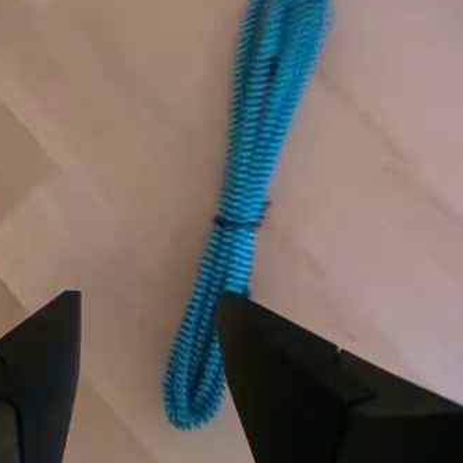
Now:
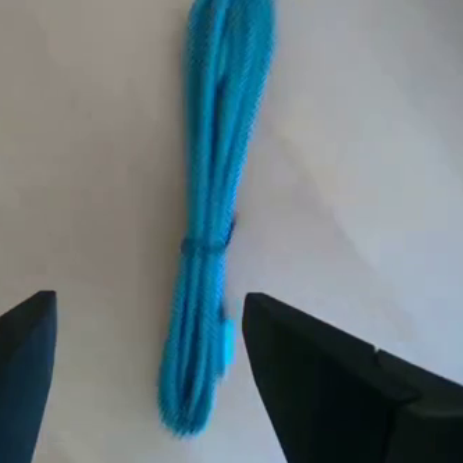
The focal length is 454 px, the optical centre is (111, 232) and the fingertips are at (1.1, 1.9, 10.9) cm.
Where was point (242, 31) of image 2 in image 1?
[298, 21]
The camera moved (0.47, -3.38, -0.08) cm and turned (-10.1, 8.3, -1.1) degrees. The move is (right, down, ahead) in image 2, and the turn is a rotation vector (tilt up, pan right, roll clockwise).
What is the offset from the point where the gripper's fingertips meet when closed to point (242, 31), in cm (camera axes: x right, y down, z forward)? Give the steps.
Same point in image 1: (298, 21)
Lens distortion: small
With the camera's turn undone = (298, 21) rotated by (10.1, -8.3, 1.1) degrees = (245, -68)
Parallax in y = -68 - 31 = -99 px
Pixels from centre = -68 - 232 = -300 px
Depth = (focal length · move down - pixels from centre · move ahead) / parallax = (454 · (-3.38) - (-300) · (-0.08)) / (-99) = (-1534.52 - 24) / (-99) = -1558.52 / (-99) = 15.7 cm
Right of the camera = (x - centre x) · depth / focal length = (242 - 111) · 15.7 / 454 = 4.5 cm
Down from the camera = (y - centre y) · depth / focal length = (31 - 232) · 15.7 / 454 = -7.0 cm
Offset = (right, down, depth) - fingertips = (4.5, -7.0, 15.7) - (1.1, 1.9, 10.9) = (3.4, -8.9, 4.8) cm
Is that point where the fingertips would close? no
